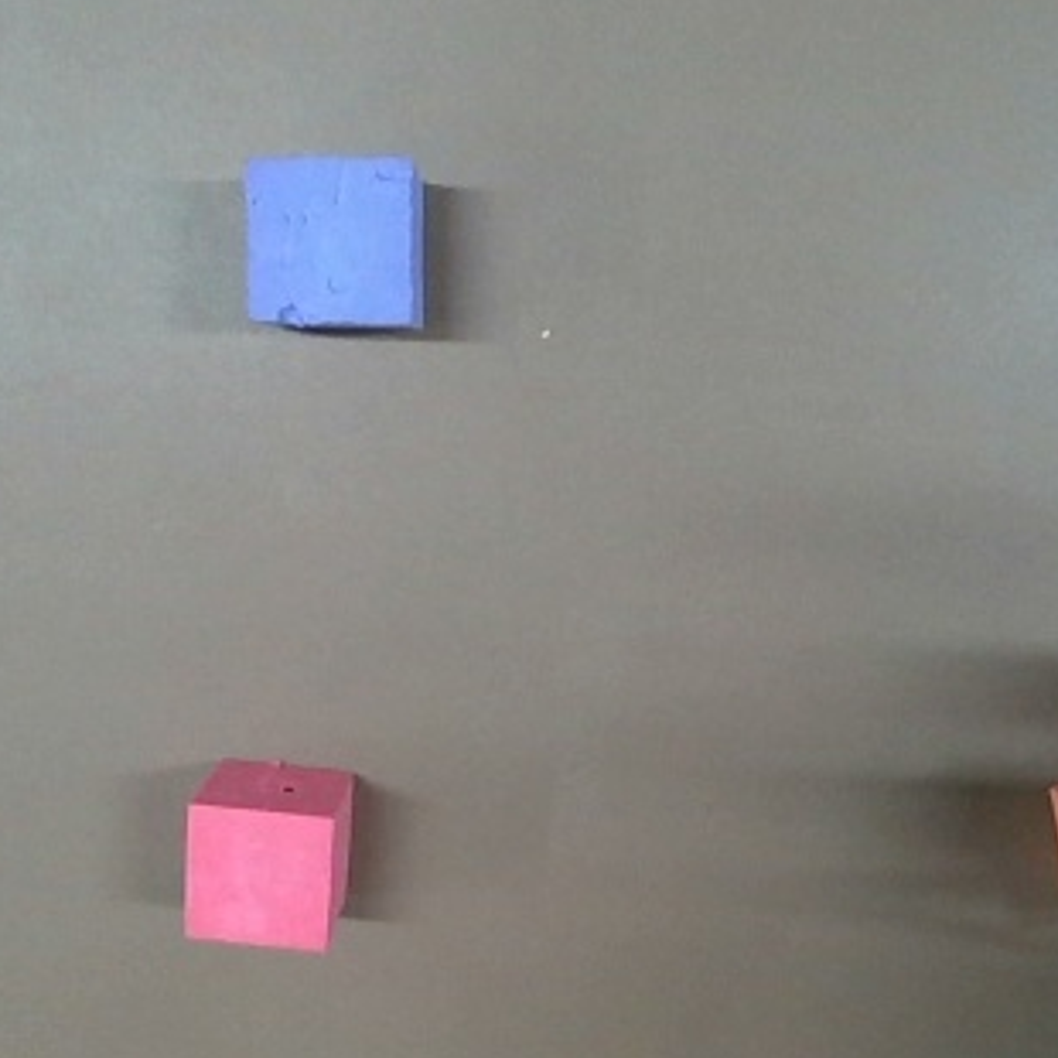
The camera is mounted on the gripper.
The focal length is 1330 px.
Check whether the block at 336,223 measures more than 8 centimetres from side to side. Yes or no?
no
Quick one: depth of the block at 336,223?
Close to 48.3 centimetres.
